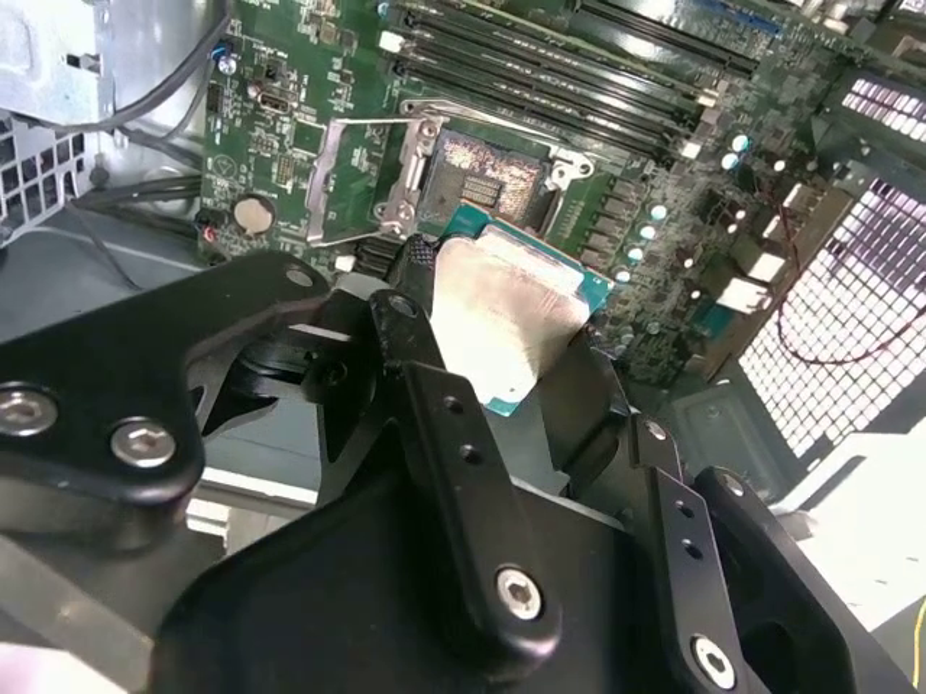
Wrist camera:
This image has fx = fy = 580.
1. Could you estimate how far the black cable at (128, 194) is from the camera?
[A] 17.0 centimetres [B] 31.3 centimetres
[B] 31.3 centimetres
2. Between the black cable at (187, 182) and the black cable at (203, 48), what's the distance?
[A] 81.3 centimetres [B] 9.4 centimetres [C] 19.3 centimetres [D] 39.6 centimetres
[B] 9.4 centimetres
